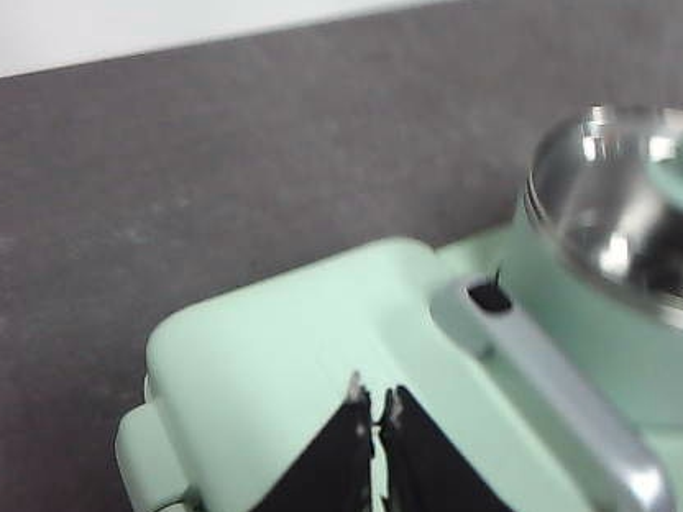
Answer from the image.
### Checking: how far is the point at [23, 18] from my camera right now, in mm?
629 mm

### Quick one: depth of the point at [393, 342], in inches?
14.6 in

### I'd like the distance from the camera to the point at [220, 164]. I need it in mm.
590 mm

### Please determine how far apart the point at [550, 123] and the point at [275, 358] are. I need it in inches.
15.9 in

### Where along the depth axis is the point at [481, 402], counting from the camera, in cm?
34.8 cm

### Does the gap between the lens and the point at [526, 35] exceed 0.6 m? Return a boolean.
true

